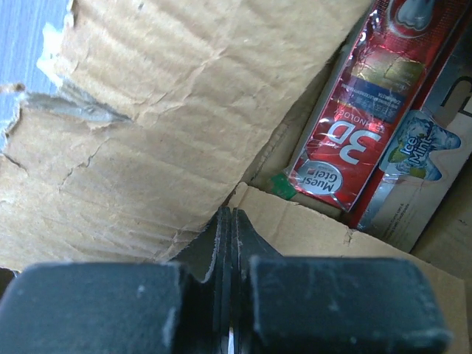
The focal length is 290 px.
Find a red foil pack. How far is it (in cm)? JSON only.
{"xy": [371, 91], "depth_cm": 20.7}
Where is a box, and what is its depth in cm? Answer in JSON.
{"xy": [425, 156], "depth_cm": 20.9}
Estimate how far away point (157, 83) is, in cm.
10.9
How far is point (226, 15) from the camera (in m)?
0.102
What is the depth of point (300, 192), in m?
0.231
